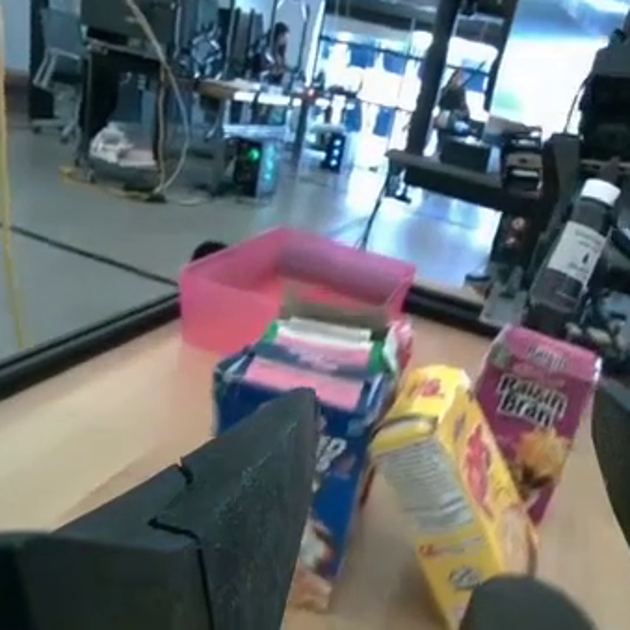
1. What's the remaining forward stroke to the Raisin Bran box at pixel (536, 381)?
25.8 centimeters
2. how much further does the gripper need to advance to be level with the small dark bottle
34.1 centimeters
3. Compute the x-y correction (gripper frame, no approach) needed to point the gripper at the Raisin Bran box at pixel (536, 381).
right 8.1 centimeters / down 12.9 centimeters
